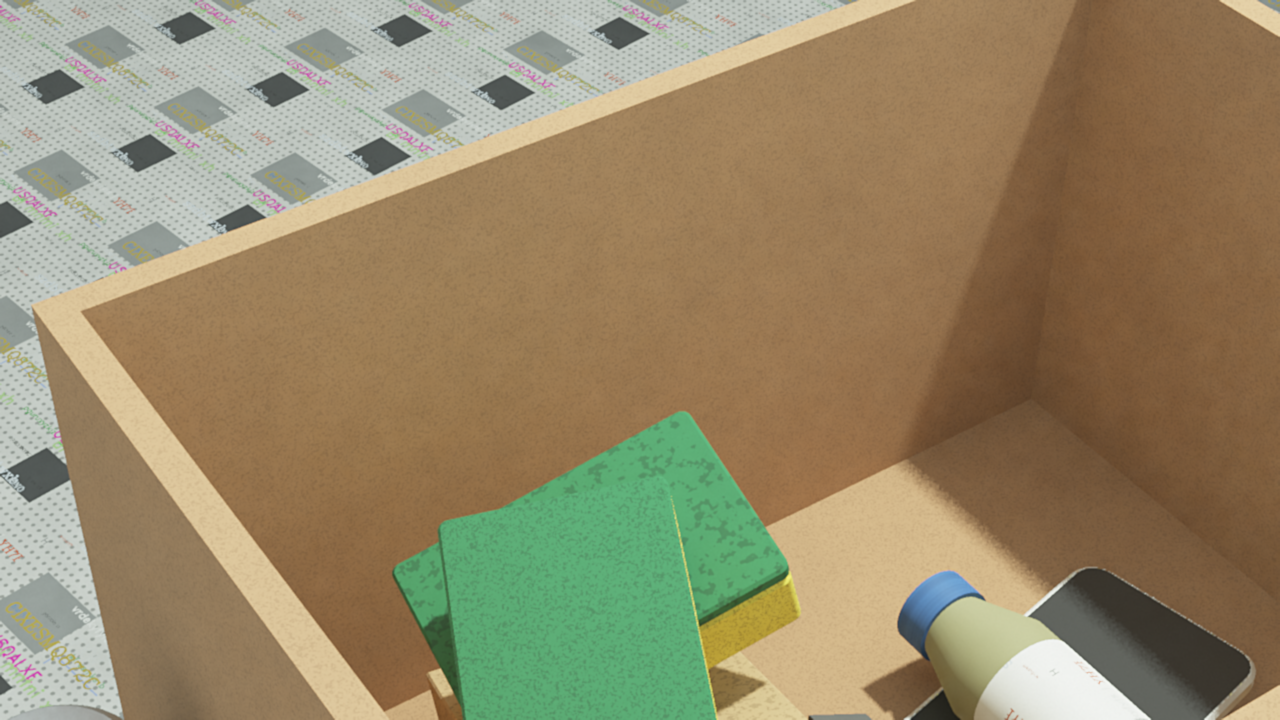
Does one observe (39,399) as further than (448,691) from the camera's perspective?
Yes

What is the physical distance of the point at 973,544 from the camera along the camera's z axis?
85.0 centimetres

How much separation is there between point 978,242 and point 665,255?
0.153 m

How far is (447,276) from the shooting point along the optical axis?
0.685m

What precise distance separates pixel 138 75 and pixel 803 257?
1656 mm

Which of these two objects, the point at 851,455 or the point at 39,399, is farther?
the point at 39,399

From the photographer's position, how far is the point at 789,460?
2.760 ft

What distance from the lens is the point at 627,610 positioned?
1.957 ft

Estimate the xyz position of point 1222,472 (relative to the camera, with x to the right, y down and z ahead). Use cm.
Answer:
(21.7, 4.2, 82.7)

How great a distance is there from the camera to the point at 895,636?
32.03 inches

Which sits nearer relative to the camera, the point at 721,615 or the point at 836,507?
the point at 721,615

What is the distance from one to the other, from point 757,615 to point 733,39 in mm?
1767

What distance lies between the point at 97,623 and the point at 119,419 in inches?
46.92

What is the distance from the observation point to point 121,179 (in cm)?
216.8

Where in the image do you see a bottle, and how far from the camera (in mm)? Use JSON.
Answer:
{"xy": [1002, 659], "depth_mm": 739}

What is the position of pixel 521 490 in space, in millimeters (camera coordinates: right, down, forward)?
(-41, 45, 761)

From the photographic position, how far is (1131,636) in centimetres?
80.3

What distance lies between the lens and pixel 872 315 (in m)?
0.821
